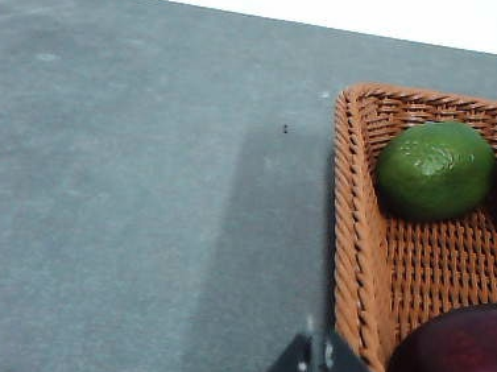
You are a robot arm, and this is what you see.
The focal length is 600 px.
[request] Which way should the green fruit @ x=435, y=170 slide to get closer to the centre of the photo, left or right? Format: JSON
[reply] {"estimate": "left"}
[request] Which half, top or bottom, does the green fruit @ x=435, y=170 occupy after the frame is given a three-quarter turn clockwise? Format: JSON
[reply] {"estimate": "top"}
